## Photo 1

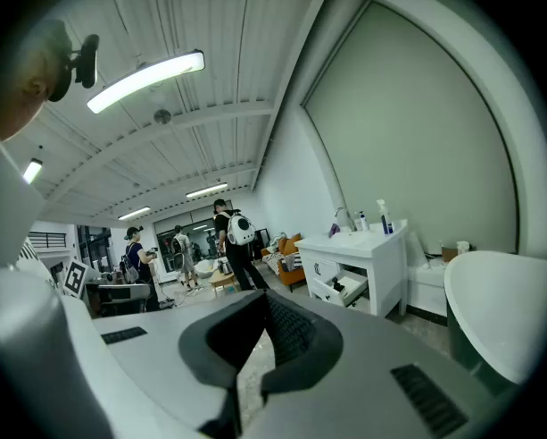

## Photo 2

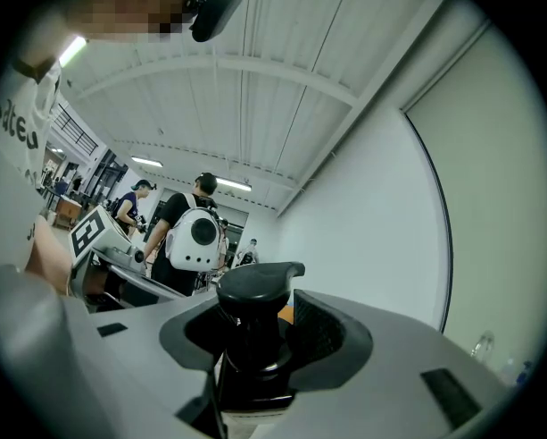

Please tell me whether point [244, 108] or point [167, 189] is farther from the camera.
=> Point [167, 189] is deeper.
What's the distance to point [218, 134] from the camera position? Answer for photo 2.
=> Roughly 2.01m.
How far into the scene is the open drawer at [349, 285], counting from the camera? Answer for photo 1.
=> Somewhere near 0.80m.
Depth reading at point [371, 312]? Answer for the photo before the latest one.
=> The depth is 0.66m.
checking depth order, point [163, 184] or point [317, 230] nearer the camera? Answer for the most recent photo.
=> Closer: point [317, 230]
